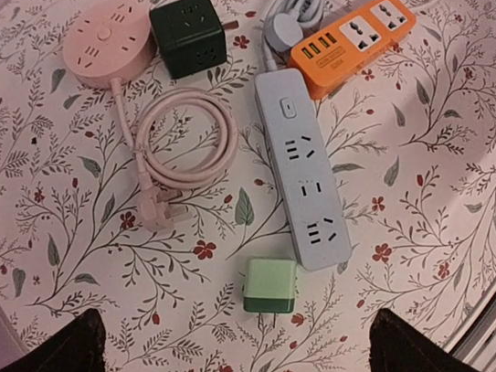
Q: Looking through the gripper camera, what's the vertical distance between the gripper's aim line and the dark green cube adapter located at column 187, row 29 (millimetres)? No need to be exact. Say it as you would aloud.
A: ninety-four millimetres up
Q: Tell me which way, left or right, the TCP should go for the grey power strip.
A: right
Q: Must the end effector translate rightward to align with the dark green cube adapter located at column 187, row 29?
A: no
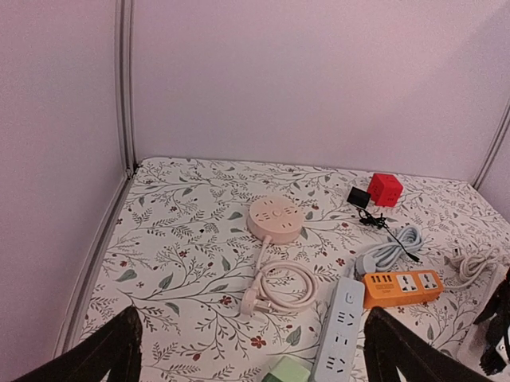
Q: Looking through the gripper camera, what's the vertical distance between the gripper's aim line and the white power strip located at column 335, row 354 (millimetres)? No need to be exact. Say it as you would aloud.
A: two hundred eleven millimetres down
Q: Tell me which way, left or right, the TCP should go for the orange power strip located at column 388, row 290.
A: right
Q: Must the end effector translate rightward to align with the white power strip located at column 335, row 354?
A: yes
